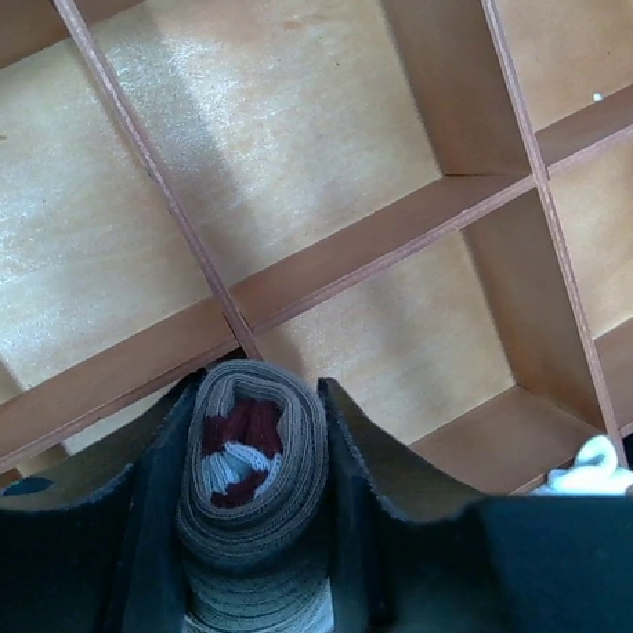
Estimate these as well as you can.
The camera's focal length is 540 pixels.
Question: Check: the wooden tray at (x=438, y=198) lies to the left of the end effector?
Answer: no

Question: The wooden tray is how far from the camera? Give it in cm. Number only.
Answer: 16.0

